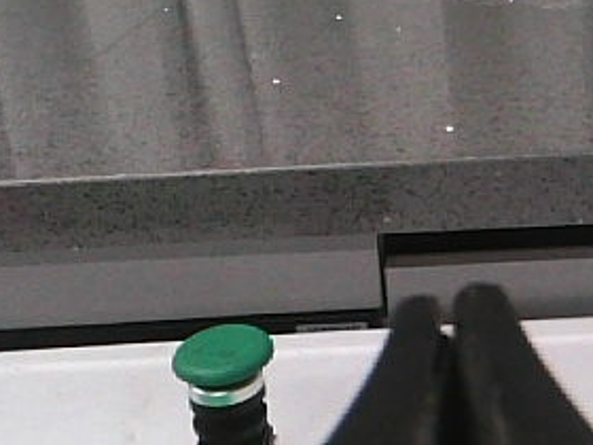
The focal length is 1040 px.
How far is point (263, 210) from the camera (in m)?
0.537
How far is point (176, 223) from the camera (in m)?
0.538
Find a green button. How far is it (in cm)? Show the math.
Location: (223, 354)
Opposite edges: (175, 368), (272, 344)
Span in the image = √((272 − 175)² + (368 − 344)²) = 100 px
True span ≈ 3.7 cm
Distance from the camera = focal length × true span ÷ span in the image = 1040 × 3.7 ÷ 100 = 38.5 cm
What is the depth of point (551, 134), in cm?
56.1
